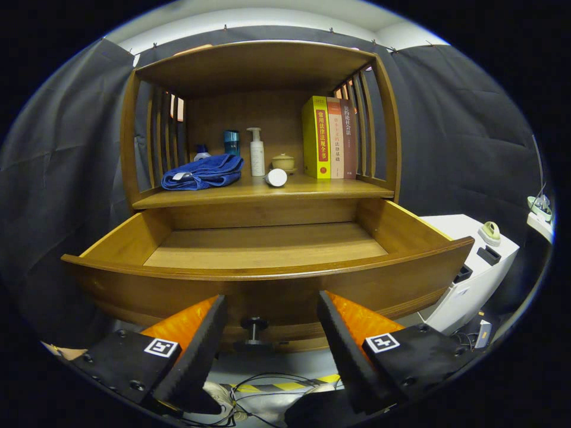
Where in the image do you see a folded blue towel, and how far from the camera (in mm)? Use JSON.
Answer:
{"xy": [203, 172], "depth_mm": 398}

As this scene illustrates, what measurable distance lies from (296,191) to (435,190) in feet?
4.489

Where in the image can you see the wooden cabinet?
(257, 65)

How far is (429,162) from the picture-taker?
1077mm

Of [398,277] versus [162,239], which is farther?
[162,239]

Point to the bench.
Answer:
(301, 187)

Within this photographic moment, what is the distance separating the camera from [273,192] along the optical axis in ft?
1.125

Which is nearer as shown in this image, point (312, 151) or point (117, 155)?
point (312, 151)

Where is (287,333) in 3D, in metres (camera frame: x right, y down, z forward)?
(0.004, 0.129, 0.152)

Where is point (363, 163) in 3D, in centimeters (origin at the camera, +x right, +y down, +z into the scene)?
(20.4, -15.1, 46.9)

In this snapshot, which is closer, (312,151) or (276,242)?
(276,242)

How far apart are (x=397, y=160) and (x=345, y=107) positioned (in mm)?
251

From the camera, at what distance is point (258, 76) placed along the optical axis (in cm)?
42.5

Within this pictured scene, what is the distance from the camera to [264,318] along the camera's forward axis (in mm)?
143

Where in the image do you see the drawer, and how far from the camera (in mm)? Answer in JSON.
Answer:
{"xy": [266, 279], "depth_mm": 131}

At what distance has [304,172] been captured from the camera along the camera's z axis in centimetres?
64.9

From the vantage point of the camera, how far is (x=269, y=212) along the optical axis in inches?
18.22

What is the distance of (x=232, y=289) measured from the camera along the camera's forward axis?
13.2 centimetres

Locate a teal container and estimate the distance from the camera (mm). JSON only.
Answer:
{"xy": [231, 143], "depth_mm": 557}

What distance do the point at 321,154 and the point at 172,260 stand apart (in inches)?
17.78

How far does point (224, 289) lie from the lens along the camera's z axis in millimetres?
131

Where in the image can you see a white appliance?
(474,267)

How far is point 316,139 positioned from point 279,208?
0.741ft
